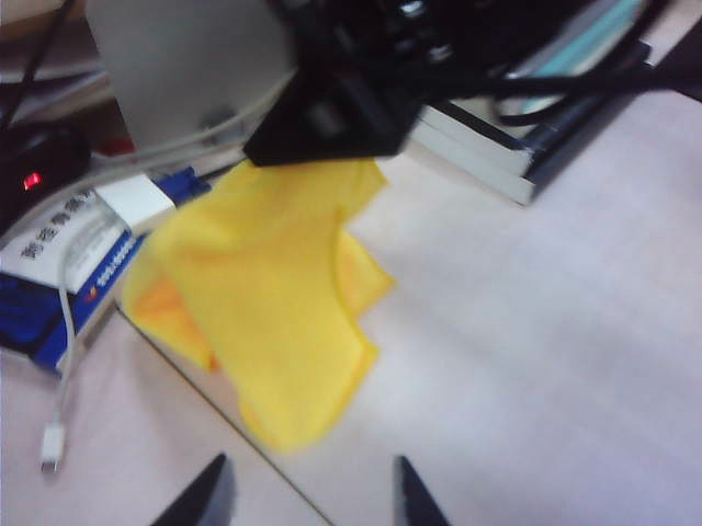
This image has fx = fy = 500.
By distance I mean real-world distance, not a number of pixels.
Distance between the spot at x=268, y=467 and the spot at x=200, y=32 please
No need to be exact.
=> Roughly 35 cm.
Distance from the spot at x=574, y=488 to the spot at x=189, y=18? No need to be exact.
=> Roughly 45 cm.
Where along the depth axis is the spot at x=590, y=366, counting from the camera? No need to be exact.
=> Roughly 38 cm.
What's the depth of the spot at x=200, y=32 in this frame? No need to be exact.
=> Roughly 42 cm.
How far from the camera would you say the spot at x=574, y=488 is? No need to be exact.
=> Roughly 32 cm.
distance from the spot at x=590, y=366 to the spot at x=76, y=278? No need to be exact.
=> Roughly 39 cm.
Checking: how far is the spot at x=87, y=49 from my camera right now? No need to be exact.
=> Roughly 41 cm.
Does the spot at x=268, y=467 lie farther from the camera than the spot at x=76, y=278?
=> No.
